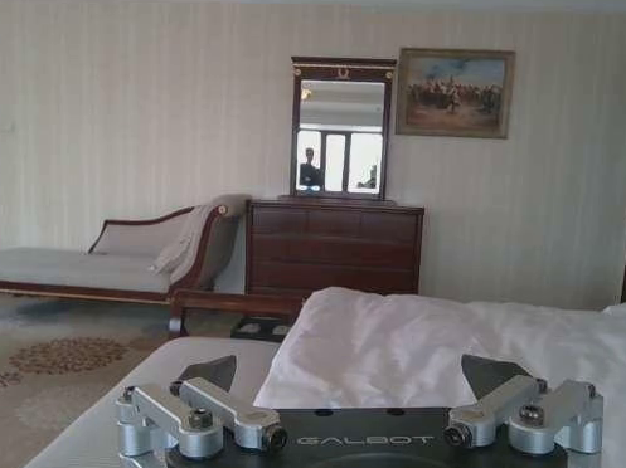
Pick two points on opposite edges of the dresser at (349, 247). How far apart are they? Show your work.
Actual span ≈ 112.7 cm
Opposite edges: (246, 245), (420, 249)
Apparent span = √((420 - 246)² + (249 - 245)²) = 174 px
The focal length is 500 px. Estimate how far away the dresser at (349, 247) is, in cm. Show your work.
Depth = focal length · actual span / apparent span = 500 · 112.7 / 174 = 323.9 cm
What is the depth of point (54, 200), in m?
3.736
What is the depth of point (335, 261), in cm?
324.1
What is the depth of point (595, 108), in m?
3.488
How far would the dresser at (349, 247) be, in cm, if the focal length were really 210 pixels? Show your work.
Depth = focal length · actual span / apparent span = 210 · 112.7 / 174 = 136.0 cm
